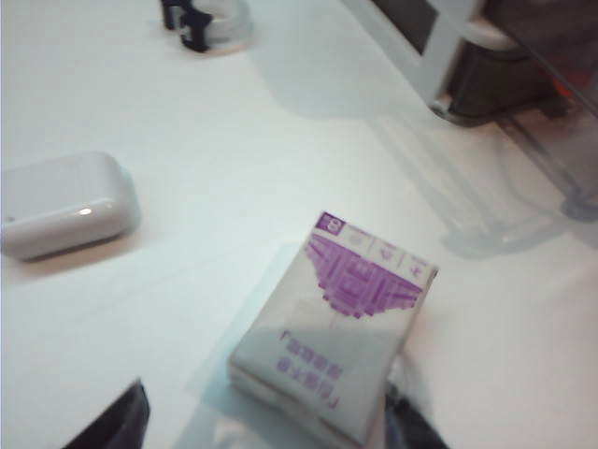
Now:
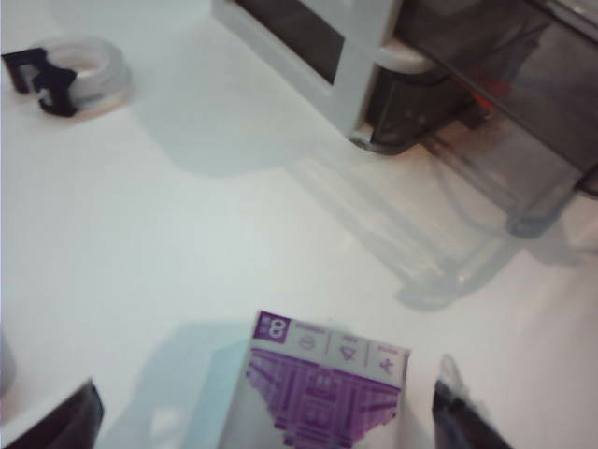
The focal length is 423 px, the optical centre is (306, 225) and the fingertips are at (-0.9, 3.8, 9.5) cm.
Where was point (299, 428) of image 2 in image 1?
[336, 291]
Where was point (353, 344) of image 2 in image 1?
[392, 250]
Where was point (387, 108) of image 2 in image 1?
[467, 79]
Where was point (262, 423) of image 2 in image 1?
[309, 281]
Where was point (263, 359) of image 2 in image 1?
[319, 242]
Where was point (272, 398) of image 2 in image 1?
[320, 268]
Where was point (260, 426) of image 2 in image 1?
[307, 283]
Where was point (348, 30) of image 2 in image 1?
[443, 6]
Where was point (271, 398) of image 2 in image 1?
[320, 267]
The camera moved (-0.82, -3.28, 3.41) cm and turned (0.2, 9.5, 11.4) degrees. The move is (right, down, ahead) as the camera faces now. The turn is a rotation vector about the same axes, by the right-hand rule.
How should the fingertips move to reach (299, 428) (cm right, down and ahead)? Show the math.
In image 1: (336, 291)
Lens distortion: small
Corrected for the turn = (336, 291) rotated by (-0.2, -9.5, -11.4) degrees = (279, 292)
Shift in y = 292 − 428 = -136 px
Pixels from centre = 292 − 225 = 67 px
Depth = (focal length × move down − pixels from centre × move ahead) ÷ shift = (423 × (-3.28) − 67 × 3.41) ÷ (-136) = (-1387.44 − 228.47) ÷ (-136) = -1615.91 ÷ (-136) = 11.9 cm
Right of the camera = (x − centre x) × depth ÷ focal length = (299 − 306) × 11.9 ÷ 423 = -0.2 cm
Down from the camera = (y − centre y) × depth ÷ focal length = (428 − 225) × 11.9 ÷ 423 = 5.7 cm
Offset = (right, down, depth) − fingertips = (-0.2, 5.7, 11.9) − (-0.9, 3.8, 9.5) = (0.7, 1.9, 2.4) cm
If I closed now, would that point be between the fingertips? no
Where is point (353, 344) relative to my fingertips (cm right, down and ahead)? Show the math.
In image 1: (392, 250)
Lens distortion: small
Corrected for the turn = (392, 250) rotated by (-0.2, -9.5, -11.4) degrees = (324, 241)
Shift in y = 241 − 344 = -103 px
Pixels from centre = 241 − 225 = 16 px
Depth = (focal length × move down − pixels from centre × move ahead) ÷ shift = (423 × (-3.28) − 16 × 3.41) ÷ (-103) = (-1387.44 − 54.56) ÷ (-103) = -1442 ÷ (-103) = 14.0 cm
Right of the camera = (x − centre x) × depth ÷ focal length = (353 − 306) × 14.0 ÷ 423 = 1.6 cm
Down from the camera = (y − centre y) × depth ÷ focal length = (344 − 225) × 14.0 ÷ 423 = 3.9 cm
Offset = (right, down, depth) − fingertips = (1.6, 3.9, 14.0) − (-0.9, 3.8, 9.5) = (2.5, 0.1, 4.5) cm
If I closed now, would that point be between the fingertips? no
